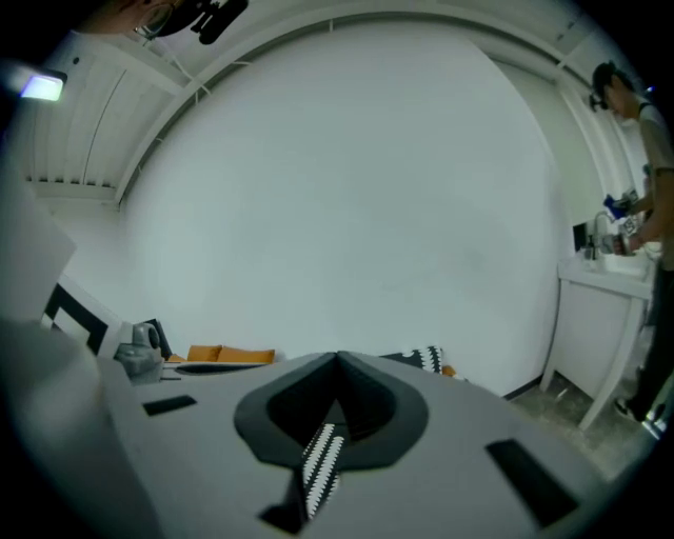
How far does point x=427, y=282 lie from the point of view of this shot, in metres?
0.531 metres
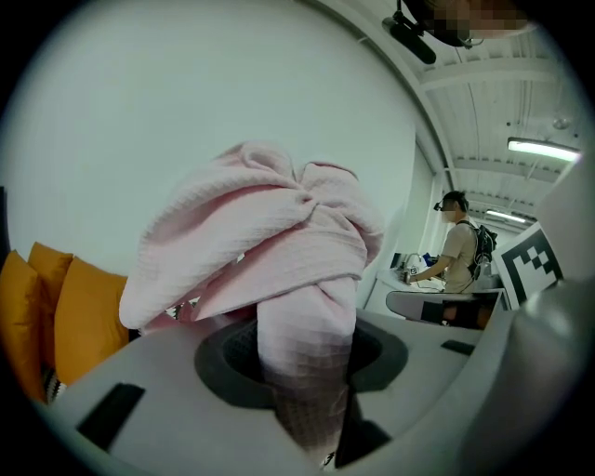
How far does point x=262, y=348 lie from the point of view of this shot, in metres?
0.064 metres
